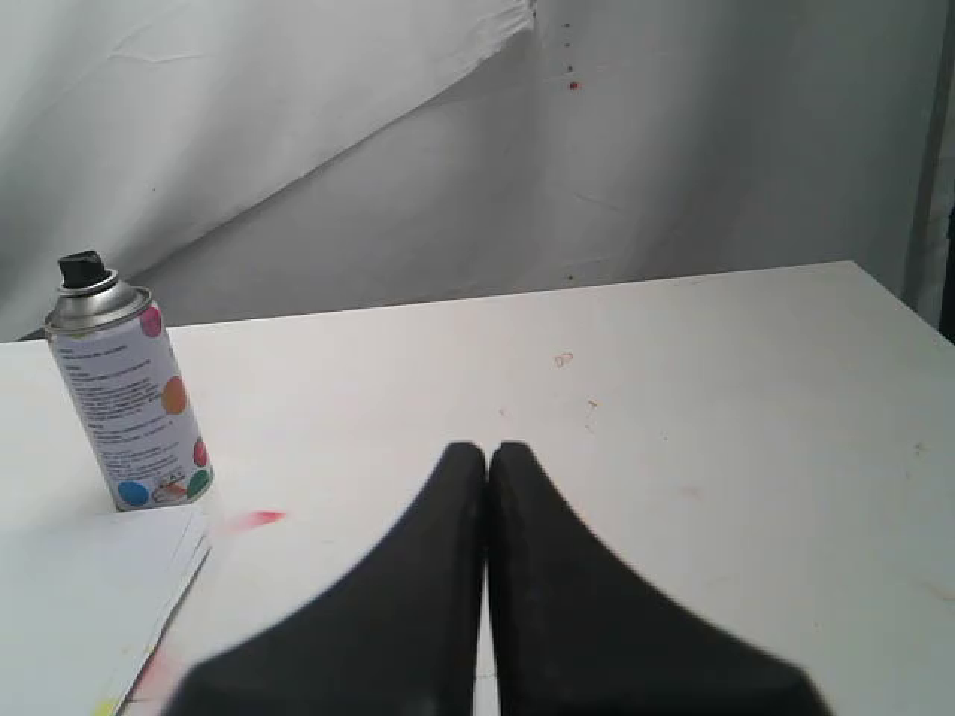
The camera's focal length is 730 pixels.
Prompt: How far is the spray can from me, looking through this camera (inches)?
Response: Around 16.0 inches.

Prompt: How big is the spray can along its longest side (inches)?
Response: Around 6.3 inches.

